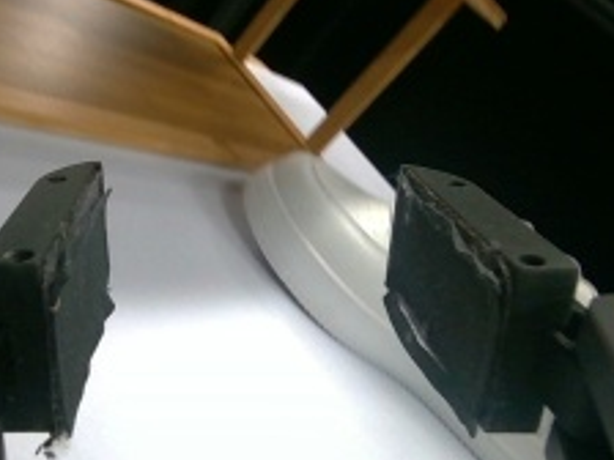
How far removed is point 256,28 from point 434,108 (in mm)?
863

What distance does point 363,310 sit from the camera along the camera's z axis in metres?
0.34

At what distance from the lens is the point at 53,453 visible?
172 millimetres

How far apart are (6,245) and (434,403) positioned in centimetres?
33.2

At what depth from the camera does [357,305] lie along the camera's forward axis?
0.34 metres

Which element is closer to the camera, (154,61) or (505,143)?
(154,61)

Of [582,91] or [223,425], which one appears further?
[582,91]

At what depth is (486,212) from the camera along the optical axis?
93mm

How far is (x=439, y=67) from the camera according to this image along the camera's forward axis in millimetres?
1388

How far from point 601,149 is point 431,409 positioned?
1017mm

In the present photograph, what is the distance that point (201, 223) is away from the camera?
1.103 ft

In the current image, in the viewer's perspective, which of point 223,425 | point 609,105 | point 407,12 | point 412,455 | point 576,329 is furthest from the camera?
point 407,12

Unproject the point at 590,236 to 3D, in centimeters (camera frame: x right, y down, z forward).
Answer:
(53.6, 1.2, 124.0)

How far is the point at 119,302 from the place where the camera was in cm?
24.1

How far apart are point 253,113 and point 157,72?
110 millimetres

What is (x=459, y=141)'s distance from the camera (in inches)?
53.76

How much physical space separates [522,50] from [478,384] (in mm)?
1345

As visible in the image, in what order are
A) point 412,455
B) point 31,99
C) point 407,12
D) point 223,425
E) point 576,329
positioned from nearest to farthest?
point 576,329 < point 223,425 < point 31,99 < point 412,455 < point 407,12

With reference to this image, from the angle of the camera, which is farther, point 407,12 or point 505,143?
point 407,12

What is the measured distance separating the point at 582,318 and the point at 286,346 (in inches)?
9.39

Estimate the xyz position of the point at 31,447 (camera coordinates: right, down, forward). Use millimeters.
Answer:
(-83, 66, 170)

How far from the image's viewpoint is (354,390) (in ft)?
1.07

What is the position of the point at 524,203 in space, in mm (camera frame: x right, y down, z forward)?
(436, -54, 1299)
